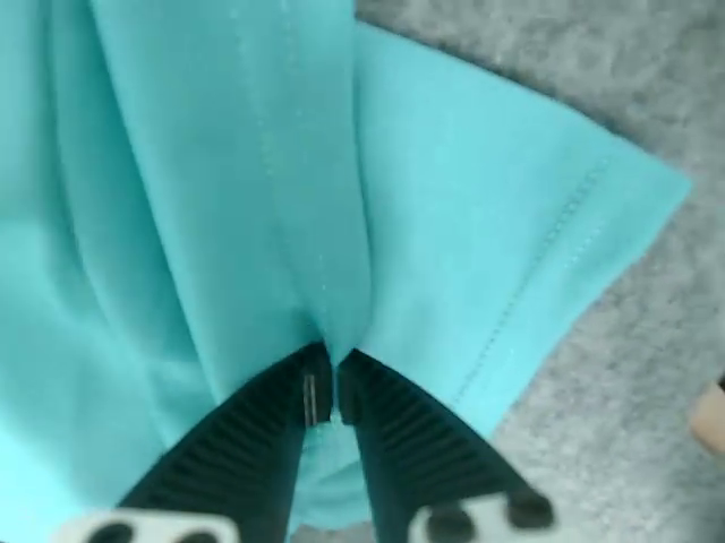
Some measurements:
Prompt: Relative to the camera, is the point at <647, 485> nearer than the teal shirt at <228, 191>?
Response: nope

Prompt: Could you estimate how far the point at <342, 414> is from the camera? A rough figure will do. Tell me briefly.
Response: Somewhere near 12 cm.

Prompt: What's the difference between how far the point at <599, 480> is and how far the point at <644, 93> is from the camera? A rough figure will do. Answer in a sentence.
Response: I'd say 6 cm.

